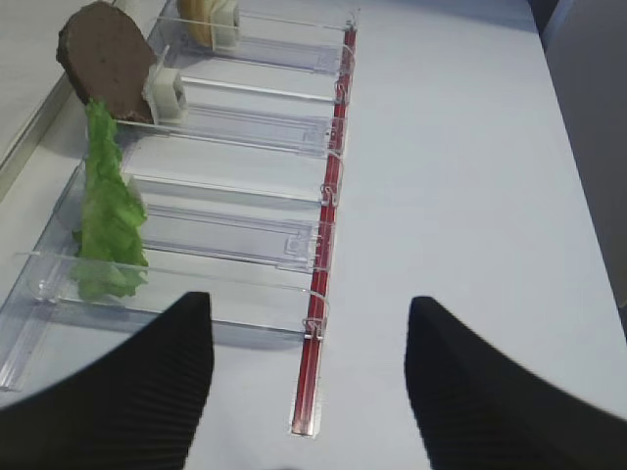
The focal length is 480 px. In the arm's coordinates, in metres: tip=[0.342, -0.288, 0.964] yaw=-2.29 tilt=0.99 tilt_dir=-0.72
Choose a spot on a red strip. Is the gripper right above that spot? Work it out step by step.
Red strip: at (310, 361)
Going straight down, the gripper lands at: (312, 443)
Error right in the image ≈ -0.001 m
Error up in the image ≈ 0.044 m
Image right, in the arm's axes = (cos(yaw), sin(yaw)) = (cos(-2.29), sin(-2.29)) = (-0.659, -0.752)
Image up, in the arm's axes = (-sin(yaw), cos(yaw)) = (0.752, -0.659)
Move = error right * image right + error up * image up = -0.001 * (-0.659, -0.752) + 0.044 * (0.752, -0.659) = (0.034, -0.028) m
Goal = tip + move = (0.342, -0.288) + (0.034, -0.028) = (0.376, -0.316) m
Length of the move = sqrt(0.034^2 + (-0.028)^2) = 0.044 m
Lined up (within 0.02 m)? 0.044 >= 0.02, so no
